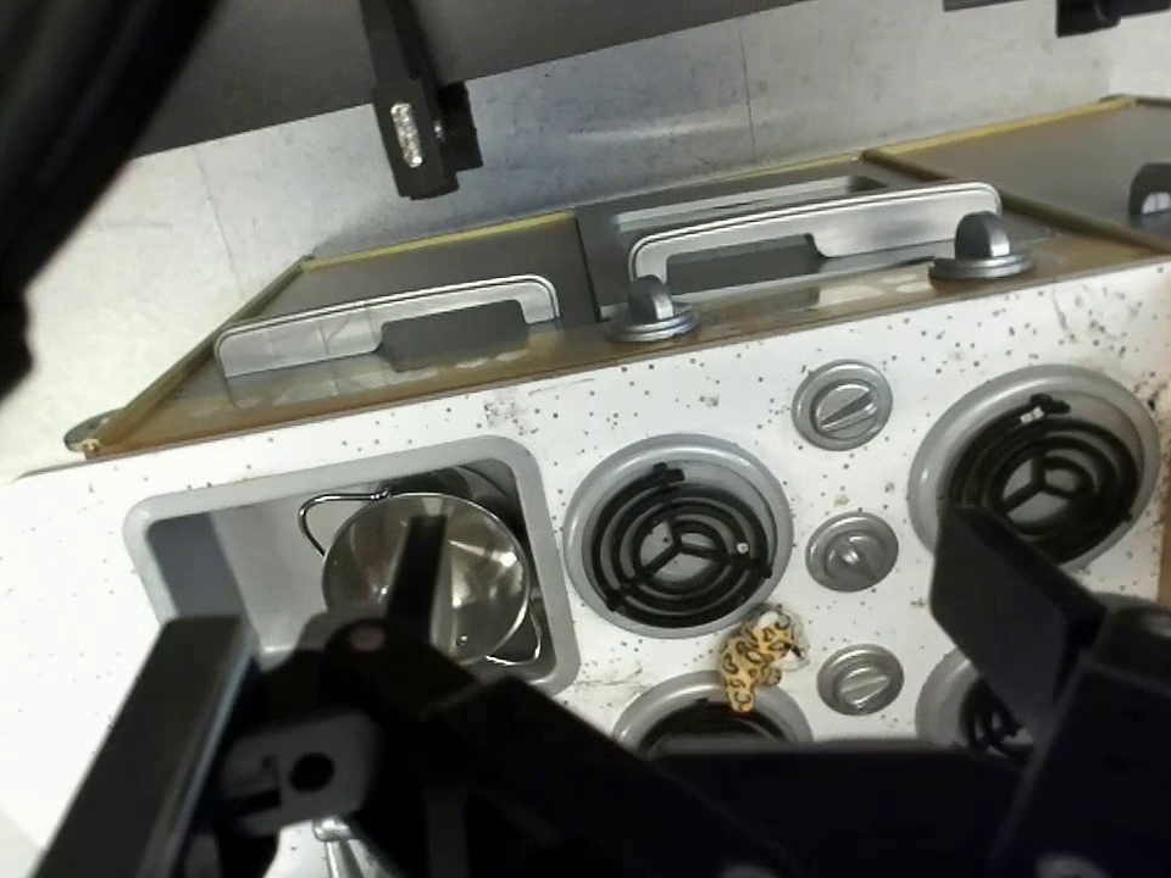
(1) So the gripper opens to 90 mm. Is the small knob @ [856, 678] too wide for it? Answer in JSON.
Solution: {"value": false}
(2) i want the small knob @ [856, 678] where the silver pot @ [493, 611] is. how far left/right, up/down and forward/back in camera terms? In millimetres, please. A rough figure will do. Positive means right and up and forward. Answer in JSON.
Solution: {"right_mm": -198, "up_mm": 121, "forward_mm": -420}
